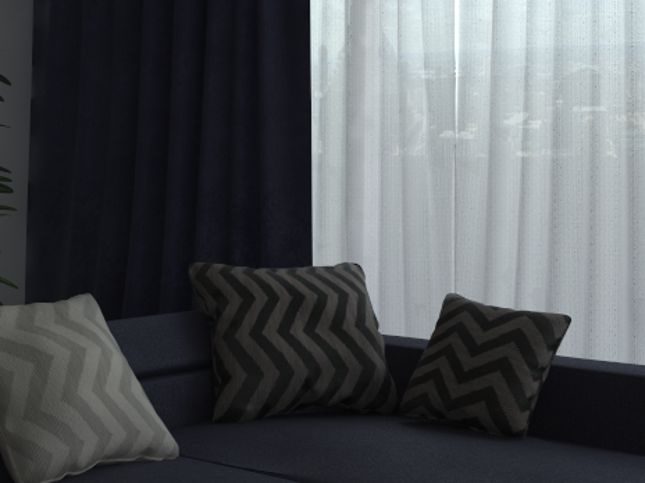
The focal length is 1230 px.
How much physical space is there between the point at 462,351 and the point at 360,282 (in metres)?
0.47

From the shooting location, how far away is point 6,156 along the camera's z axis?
5533 millimetres

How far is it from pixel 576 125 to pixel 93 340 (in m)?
1.92

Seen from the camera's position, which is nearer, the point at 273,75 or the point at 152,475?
the point at 152,475

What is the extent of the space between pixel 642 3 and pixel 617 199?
0.65m

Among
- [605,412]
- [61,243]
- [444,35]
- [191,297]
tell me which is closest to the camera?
[605,412]

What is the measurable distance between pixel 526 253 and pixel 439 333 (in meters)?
0.76

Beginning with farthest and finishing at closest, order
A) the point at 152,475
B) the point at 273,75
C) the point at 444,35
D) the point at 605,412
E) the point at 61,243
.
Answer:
the point at 61,243 > the point at 273,75 > the point at 444,35 > the point at 605,412 > the point at 152,475

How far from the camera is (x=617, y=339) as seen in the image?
163 inches

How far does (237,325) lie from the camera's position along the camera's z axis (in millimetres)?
3626

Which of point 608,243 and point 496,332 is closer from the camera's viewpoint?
point 496,332

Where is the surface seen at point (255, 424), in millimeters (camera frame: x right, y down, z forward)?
(-190, 502, 3512)

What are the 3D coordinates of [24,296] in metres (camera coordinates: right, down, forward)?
(-1.37, 0.25, 5.68)

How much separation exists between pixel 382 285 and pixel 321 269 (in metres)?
0.79

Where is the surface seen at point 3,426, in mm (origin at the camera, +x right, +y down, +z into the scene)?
(-714, 412, 2791)

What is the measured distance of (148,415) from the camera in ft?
10.1

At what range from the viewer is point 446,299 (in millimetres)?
3744

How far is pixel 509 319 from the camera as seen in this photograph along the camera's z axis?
356 cm

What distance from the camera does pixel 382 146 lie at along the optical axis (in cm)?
459

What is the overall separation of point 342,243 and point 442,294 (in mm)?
491

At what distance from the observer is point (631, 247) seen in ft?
13.2

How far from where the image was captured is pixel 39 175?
18.3ft

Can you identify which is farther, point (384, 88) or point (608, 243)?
point (384, 88)
